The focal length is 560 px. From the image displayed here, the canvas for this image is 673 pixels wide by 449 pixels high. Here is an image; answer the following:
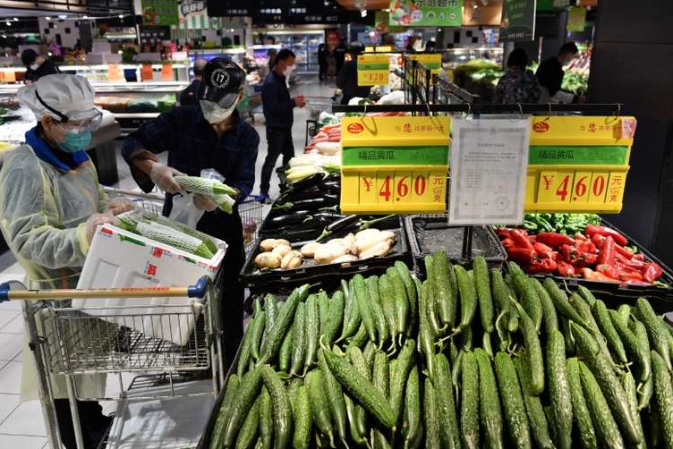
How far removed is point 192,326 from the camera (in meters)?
2.24

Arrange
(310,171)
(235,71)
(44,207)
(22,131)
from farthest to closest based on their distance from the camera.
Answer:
1. (22,131)
2. (310,171)
3. (235,71)
4. (44,207)

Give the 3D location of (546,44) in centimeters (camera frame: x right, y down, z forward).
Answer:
(558, -480, 1507)

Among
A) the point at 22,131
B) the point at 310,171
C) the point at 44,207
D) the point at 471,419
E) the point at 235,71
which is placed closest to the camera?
the point at 471,419

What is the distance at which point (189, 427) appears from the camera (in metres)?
2.52

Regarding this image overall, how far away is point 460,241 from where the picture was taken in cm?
300

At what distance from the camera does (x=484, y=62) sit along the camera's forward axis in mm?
13960

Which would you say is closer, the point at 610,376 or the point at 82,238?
the point at 610,376

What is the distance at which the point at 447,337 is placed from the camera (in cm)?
190

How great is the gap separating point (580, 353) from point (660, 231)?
3869 millimetres

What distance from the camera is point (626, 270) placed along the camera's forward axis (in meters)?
2.89

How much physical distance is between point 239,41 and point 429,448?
1709cm

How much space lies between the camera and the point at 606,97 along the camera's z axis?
19.2 feet

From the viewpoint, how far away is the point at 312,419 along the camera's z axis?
5.64 feet

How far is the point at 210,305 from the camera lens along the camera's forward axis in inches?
83.2

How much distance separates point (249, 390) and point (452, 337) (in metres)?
0.71

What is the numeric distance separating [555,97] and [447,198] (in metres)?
8.29

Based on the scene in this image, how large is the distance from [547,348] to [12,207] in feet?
7.07

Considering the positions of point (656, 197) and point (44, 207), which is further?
point (656, 197)

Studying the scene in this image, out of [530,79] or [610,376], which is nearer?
[610,376]

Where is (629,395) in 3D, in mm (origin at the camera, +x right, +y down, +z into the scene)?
(880, 515, 1701)

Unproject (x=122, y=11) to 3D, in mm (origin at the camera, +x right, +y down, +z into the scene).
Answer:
(-3766, -3749, 9904)

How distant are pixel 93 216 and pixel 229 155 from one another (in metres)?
1.25
